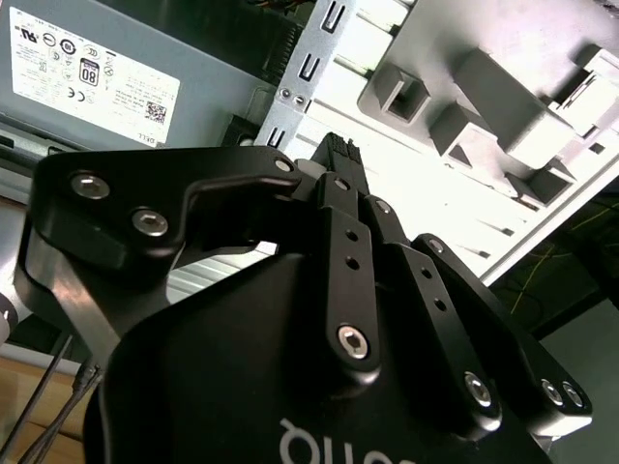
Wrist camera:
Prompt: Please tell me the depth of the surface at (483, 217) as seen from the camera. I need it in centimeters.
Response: 43.1 cm, roughly.

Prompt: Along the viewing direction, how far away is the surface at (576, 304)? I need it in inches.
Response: It's about 66.6 in away.

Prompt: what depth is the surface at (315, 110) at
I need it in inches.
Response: I'd estimate 14.1 in.

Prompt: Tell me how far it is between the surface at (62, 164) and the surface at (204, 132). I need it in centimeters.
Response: My estimate is 13.4 cm.

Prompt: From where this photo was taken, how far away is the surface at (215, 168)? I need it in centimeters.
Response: About 10.1 cm.

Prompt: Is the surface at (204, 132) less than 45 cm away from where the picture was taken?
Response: Yep

